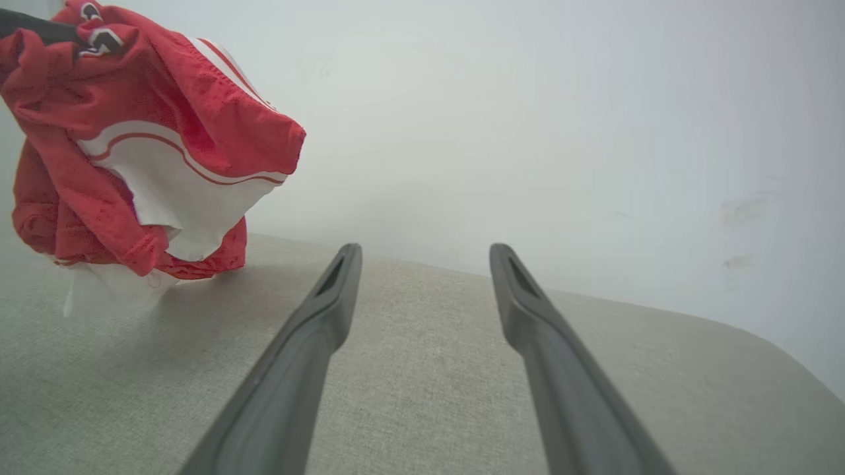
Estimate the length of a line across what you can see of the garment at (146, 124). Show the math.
Physical size ≈ 14.0 cm
Edges: (125, 265), (161, 27)
Size in the image = √((161 - 125)² + (265 - 27)²) = 241 px
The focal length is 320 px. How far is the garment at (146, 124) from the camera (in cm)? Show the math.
Depth = focal length × physical size / size in the image = 320 × 14.0 / 241 = 18.6 cm
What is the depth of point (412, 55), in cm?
54.0
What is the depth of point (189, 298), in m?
0.34
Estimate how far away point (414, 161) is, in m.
0.60
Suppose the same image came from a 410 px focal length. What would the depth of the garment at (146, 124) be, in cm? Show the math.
Depth = focal length × physical size / size in the image = 410 × 14.0 / 241 = 23.8 cm
